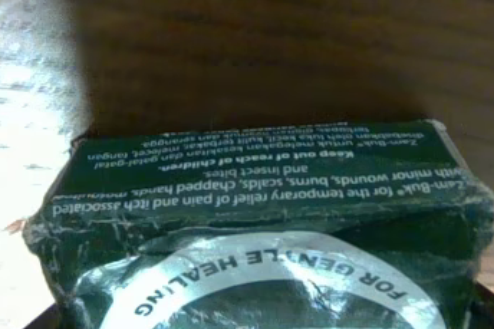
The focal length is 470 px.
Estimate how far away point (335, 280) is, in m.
0.063
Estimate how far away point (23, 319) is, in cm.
10.0
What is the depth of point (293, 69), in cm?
7.5
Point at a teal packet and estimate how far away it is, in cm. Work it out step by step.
Pixel: (257, 253)
Edges: (40, 260), (478, 260)
Span in the image = 478 - 40 = 438 px
Real span: about 6.0 cm
Depth = focal length * real span / span in the image = 470 * 6.0 / 438 = 6.4 cm
